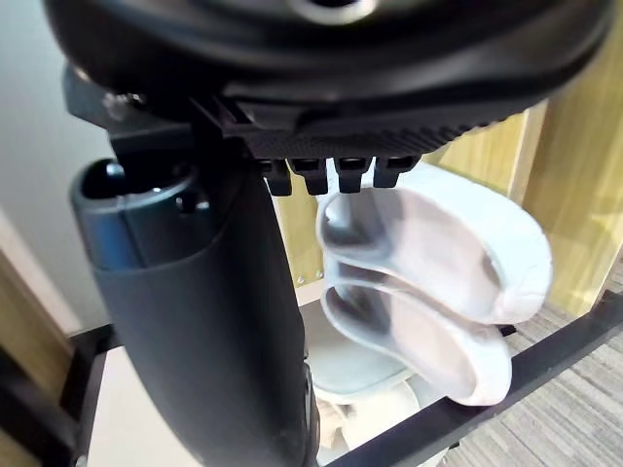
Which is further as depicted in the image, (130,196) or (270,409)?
(270,409)

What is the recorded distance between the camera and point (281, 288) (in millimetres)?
69

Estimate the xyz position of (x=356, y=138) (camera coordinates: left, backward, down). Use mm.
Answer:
(-8, -62, -21)

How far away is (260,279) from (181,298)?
0.016 meters

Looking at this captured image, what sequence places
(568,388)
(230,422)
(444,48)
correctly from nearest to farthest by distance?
(444,48) < (230,422) < (568,388)

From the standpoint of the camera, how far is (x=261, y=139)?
0.060 meters

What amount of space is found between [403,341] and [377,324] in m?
0.027

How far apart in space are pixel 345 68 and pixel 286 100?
11 mm

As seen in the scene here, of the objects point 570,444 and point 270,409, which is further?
point 570,444

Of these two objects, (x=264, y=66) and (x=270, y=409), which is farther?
(x=270, y=409)

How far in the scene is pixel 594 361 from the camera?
57.6 centimetres

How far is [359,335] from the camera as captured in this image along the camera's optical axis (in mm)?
261

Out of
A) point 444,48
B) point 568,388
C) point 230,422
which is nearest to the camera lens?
point 444,48

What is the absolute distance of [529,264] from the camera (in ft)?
0.429

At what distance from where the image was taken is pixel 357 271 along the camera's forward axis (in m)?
0.235

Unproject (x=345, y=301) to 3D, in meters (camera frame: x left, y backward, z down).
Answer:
(-0.025, -0.267, 0.058)

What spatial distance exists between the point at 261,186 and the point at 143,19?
0.115 feet

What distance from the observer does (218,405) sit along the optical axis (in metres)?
0.063

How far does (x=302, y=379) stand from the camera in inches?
3.20

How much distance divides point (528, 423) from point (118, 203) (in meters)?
1.037

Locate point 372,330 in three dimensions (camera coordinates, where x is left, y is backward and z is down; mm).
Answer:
(-49, -263, 83)

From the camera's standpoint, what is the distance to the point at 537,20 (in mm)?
42

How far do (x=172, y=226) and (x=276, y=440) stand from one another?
0.200ft
